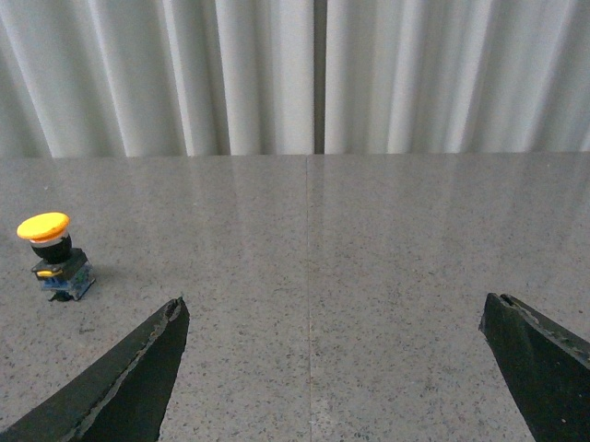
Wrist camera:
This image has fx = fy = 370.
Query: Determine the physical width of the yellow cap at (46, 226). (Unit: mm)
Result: Approximately 37 millimeters.
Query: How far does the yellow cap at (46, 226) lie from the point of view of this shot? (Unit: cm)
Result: The depth is 30.4 centimeters.
